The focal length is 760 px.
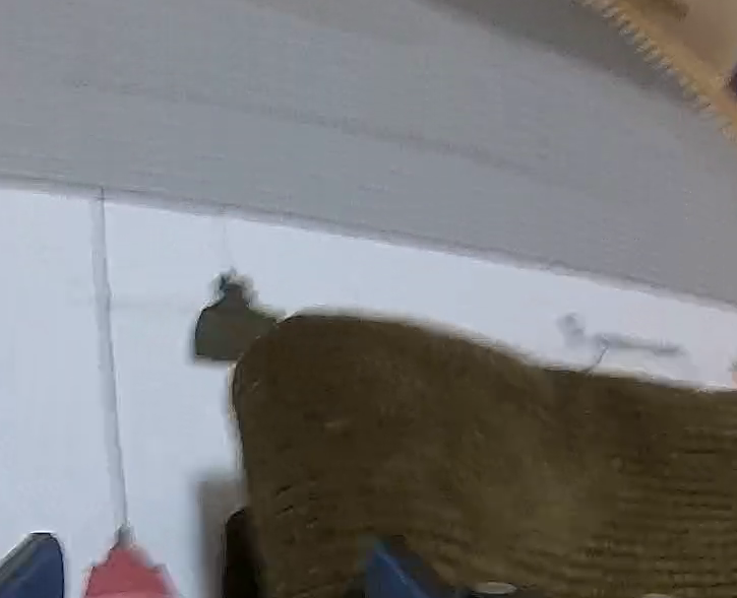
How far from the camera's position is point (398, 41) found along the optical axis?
2.493ft

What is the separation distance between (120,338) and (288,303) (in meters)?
0.10

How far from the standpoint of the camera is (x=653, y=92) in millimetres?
1144

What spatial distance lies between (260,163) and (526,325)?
0.20 meters

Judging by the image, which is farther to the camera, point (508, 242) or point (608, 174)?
point (608, 174)

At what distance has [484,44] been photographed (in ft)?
2.92

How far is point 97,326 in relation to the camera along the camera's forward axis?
33.0cm

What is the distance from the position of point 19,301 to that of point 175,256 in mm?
93

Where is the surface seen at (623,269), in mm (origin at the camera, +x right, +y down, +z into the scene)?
(215, -27, 610)

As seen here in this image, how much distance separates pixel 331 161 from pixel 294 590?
377mm

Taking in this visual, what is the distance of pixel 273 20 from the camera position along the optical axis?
26.20 inches

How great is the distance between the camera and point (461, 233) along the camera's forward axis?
1.742 ft

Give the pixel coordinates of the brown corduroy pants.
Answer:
(529, 482)

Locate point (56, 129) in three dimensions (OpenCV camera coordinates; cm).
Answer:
(-18.5, -10.7, 42.4)

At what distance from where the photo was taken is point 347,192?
1.655 ft

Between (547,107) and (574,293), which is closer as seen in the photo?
(574,293)

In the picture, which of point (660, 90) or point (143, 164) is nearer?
point (143, 164)

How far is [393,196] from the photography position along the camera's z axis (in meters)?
0.53
